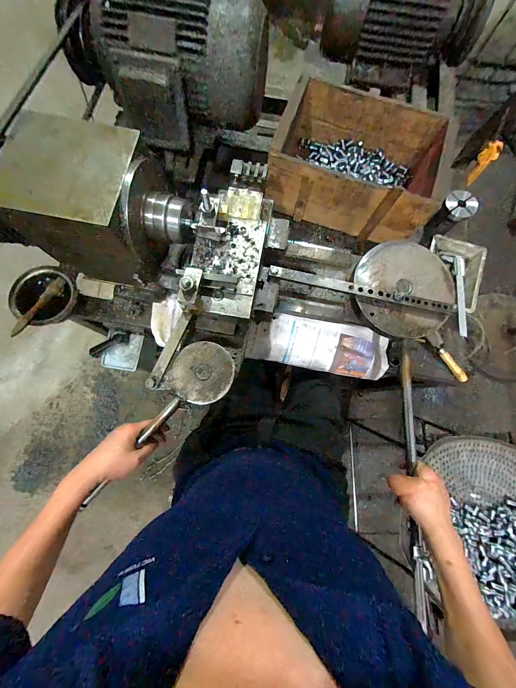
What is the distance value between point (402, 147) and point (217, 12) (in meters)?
0.479

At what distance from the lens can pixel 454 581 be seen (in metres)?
0.339

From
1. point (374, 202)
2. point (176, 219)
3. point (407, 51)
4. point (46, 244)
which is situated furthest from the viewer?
point (407, 51)

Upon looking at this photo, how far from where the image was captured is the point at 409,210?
0.554m

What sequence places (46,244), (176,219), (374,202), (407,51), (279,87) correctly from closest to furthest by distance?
(176,219), (46,244), (374,202), (407,51), (279,87)

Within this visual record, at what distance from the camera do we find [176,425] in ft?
4.139

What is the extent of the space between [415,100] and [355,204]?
66.4 cm

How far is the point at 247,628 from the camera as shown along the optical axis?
0.540 feet

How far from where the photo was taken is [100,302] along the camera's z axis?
64.2 centimetres

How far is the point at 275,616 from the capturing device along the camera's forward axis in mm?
172

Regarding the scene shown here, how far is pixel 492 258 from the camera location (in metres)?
1.778

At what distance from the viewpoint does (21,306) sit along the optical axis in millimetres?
575

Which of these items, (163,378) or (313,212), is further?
(313,212)

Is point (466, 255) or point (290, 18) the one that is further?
point (290, 18)

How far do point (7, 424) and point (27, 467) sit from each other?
215 mm

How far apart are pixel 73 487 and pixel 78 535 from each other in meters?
1.021

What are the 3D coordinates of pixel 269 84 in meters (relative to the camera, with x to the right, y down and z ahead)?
(0.034, -0.760, 0.780)

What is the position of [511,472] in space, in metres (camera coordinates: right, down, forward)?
(0.591, 0.301, 0.623)

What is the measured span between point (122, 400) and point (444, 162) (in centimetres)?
152.5

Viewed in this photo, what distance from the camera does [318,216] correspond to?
2.134ft

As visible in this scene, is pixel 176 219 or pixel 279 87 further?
pixel 279 87

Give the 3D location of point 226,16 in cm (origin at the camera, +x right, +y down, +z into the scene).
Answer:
(-5.3, -54.7, 44.5)

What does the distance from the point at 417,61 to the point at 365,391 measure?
110.4 cm
